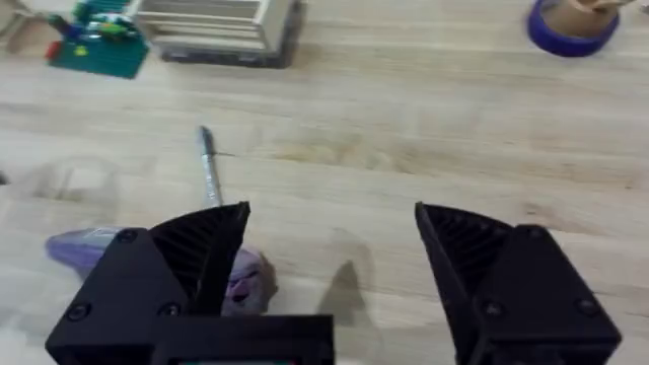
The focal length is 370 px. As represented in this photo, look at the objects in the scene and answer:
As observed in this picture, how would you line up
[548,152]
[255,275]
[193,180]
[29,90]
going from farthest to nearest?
1. [29,90]
2. [193,180]
3. [548,152]
4. [255,275]

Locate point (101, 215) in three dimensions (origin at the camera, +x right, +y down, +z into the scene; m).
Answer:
(-0.287, 0.049, 0.468)

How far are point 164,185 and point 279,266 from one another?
0.615ft

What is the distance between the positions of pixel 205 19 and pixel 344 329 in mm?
412

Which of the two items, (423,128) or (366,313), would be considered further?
(423,128)

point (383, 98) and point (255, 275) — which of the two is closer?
point (255, 275)

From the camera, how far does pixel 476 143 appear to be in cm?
43.2

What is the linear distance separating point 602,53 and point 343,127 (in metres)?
0.329

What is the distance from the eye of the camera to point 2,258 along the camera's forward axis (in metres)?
0.465

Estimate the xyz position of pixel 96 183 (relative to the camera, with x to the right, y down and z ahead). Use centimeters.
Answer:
(-30.5, 0.8, 48.7)

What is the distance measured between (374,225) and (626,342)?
0.825 ft

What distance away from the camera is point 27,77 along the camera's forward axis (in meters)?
0.583

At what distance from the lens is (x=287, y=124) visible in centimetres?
47.9

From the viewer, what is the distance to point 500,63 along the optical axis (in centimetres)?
46.8

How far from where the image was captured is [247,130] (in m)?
0.484

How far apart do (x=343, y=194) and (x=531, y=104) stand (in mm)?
248

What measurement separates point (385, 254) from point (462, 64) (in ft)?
0.871

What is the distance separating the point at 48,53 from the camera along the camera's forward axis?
1.916 ft

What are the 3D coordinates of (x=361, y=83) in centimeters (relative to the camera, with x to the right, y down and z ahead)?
(4.2, -12.3, 48.7)

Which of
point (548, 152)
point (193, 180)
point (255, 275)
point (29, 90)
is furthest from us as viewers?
point (29, 90)

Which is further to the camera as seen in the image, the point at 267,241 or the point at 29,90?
the point at 29,90

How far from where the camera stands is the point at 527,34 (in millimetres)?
478

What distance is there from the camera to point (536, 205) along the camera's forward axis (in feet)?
1.296
